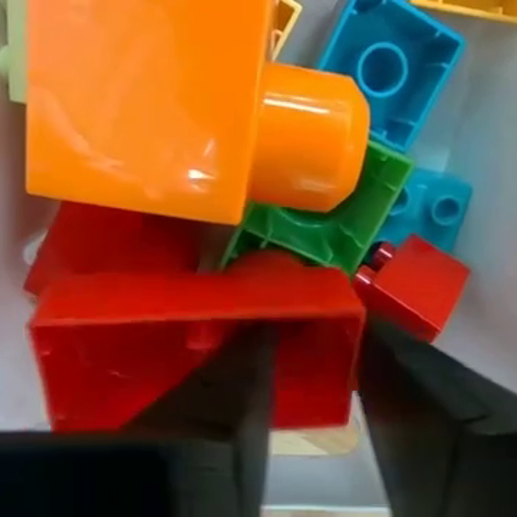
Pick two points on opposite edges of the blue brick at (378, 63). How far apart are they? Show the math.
Actual size ≈ 3.2 cm
Opposite edges: (331, 38), (435, 95)
Size in pixels = √((435 − 331)² + (95 − 38)²) = 119 px
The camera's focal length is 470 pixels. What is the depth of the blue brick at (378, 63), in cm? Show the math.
Distance = focal length × actual size / size in pixels = 470 × 3.2 / 119 = 12.6 cm
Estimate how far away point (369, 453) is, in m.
0.199
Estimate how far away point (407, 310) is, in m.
0.110
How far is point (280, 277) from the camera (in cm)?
10.3
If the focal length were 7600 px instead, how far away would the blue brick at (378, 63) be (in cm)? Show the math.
Distance = focal length × actual size / size in pixels = 7600 × 3.2 / 119 = 204.4 cm
